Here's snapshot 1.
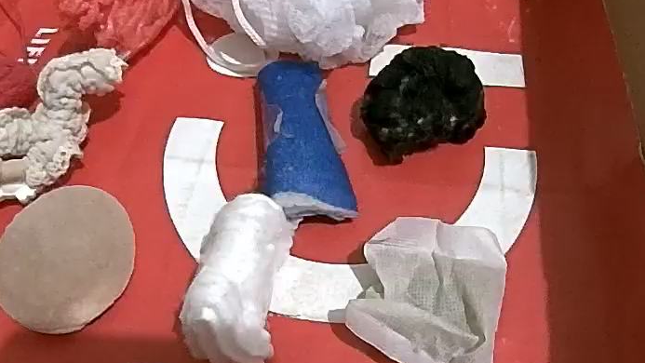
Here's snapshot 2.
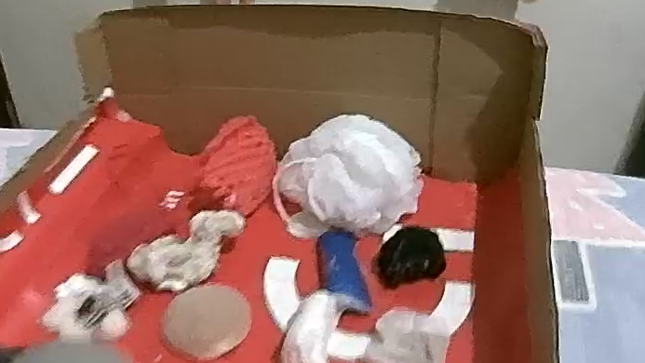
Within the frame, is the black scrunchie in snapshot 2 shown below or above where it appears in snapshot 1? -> below
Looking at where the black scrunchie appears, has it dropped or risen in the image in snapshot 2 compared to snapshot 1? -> dropped
